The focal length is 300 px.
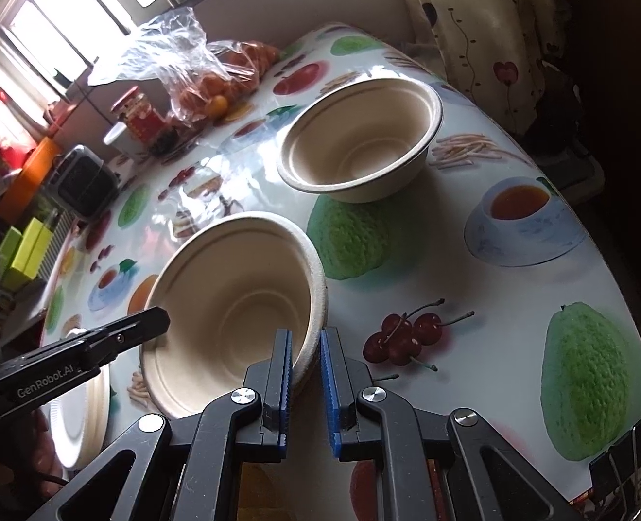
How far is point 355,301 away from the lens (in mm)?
194

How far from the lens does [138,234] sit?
357 millimetres

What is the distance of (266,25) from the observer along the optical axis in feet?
1.664

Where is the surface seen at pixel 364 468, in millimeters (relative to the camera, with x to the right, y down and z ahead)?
(26, 117, 138)

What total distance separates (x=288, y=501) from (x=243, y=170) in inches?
12.53

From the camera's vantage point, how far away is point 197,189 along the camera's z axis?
1.131 ft

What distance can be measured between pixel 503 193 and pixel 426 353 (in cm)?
12.2

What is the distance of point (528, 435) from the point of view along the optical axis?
109 millimetres

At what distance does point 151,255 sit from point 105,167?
0.319m

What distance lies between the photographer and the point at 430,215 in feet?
0.650

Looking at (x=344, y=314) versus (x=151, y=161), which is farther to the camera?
(x=151, y=161)

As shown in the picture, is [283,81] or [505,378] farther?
[283,81]

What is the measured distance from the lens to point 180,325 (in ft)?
0.616

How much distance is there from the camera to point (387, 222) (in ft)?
0.693

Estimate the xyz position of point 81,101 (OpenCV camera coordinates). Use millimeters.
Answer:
(-645, -442, 538)

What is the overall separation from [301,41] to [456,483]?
67.5 cm

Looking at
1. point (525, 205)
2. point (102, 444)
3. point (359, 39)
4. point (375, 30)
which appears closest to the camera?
point (525, 205)
